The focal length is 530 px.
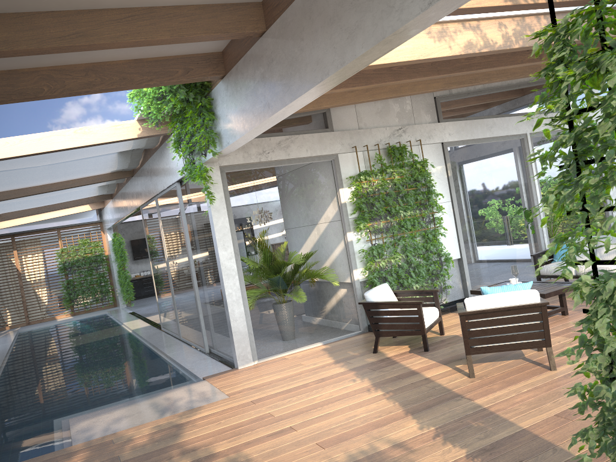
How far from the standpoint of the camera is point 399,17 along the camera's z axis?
3021 millimetres

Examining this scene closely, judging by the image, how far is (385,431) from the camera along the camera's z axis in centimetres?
418

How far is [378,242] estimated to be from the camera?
8.04 m

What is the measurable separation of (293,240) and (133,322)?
7967 millimetres

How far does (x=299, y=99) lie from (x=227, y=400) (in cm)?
326

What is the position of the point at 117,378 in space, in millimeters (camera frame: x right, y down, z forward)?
(-2859, 2209, 8012)

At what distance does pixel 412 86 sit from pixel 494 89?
2246mm

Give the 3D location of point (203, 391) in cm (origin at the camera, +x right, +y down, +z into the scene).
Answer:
(-122, 186, 618)

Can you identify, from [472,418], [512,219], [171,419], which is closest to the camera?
[472,418]

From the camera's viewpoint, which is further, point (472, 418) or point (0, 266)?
point (0, 266)

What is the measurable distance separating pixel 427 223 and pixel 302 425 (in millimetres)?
4639

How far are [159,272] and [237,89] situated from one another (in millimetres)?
6312

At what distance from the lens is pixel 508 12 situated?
6291mm

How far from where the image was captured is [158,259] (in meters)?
10.7

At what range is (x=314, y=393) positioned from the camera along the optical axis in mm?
5399

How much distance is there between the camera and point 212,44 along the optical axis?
17.8ft

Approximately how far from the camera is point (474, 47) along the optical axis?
240 inches

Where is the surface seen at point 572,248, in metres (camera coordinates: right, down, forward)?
(1.17, 0.08, 2.36)

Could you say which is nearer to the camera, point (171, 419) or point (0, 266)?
point (171, 419)

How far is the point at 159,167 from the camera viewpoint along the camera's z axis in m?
9.21

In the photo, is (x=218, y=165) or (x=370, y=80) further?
(x=218, y=165)

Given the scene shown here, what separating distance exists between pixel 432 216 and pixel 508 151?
2.21 metres

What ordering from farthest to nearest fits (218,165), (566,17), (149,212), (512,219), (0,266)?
(0,266) → (149,212) → (512,219) → (218,165) → (566,17)
